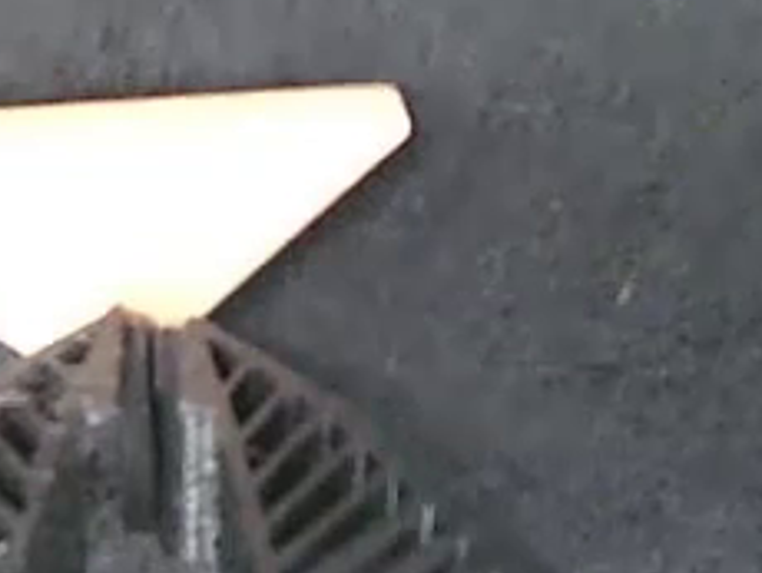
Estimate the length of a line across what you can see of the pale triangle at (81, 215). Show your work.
Actual size ≈ 1.8 cm
Edges: (74, 100), (89, 318)
Size in the image = √((89 - 74)² + (318 - 100)²) = 219 px
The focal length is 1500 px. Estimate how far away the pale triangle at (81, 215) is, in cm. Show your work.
Depth = focal length · actual size / size in the image = 1500 · 1.8 / 219 = 12.3 cm
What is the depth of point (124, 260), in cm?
11.6
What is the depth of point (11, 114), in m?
0.11
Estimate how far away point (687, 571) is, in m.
0.13
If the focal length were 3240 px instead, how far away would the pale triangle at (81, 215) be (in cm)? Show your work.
Depth = focal length · actual size / size in the image = 3240 · 1.8 / 219 = 26.6 cm
